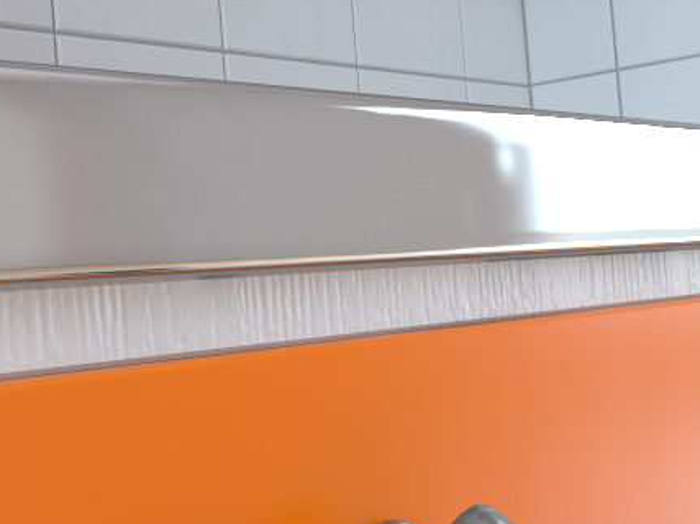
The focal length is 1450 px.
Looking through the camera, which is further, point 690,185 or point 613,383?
point 690,185

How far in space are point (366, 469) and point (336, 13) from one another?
1.13m

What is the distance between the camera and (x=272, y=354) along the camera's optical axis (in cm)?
25

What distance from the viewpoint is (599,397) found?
34 centimetres

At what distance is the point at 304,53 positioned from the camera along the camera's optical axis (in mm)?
1327

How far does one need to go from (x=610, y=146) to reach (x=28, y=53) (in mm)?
790

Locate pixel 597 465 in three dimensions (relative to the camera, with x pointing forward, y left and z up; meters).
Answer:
(0.34, -0.06, -0.05)

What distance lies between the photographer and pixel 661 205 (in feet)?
1.22

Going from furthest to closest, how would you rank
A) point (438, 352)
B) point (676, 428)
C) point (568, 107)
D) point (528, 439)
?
1. point (568, 107)
2. point (676, 428)
3. point (528, 439)
4. point (438, 352)

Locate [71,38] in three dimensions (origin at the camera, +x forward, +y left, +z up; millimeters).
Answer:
(1106, 214, 172)

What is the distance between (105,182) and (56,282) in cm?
2

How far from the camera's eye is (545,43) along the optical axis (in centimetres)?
161

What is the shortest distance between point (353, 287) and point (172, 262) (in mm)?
63

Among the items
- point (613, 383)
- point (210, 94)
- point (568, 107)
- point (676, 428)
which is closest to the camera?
point (210, 94)

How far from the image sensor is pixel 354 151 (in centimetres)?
27

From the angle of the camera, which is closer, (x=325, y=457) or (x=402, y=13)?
(x=325, y=457)

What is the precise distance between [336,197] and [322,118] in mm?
15

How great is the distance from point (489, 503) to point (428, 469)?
2cm

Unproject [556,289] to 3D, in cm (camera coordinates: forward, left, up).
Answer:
(35, -5, -1)

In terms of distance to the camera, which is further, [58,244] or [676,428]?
[676,428]

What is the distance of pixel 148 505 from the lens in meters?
0.23

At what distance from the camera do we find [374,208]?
28 centimetres

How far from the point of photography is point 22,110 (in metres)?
0.21
